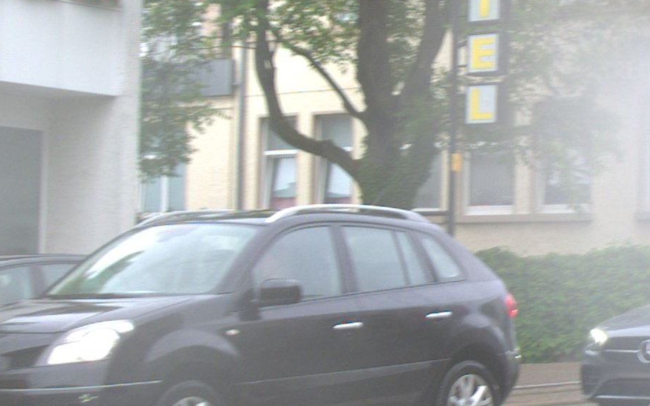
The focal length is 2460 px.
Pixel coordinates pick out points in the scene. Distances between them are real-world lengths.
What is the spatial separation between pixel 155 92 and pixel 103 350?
1931 cm

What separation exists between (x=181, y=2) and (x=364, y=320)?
2591 cm

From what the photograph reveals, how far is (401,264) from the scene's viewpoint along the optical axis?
54.2ft

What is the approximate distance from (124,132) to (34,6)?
2.38 m

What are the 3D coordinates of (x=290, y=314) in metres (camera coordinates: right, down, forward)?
(-0.21, 0.67, 14.80)

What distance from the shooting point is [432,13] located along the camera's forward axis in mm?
37860

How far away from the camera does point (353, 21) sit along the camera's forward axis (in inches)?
1541

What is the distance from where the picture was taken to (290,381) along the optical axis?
576 inches

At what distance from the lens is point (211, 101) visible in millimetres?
40308

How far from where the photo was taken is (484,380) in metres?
16.3

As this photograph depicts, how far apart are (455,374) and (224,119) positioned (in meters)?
32.6

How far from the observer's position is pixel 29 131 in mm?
34617

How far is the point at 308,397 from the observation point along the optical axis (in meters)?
14.8

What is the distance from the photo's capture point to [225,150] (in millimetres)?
48387

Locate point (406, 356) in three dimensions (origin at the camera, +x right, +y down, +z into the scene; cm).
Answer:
(52, 98, 1568)

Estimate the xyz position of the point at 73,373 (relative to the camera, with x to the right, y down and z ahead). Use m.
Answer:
(-1.42, 0.95, 13.92)
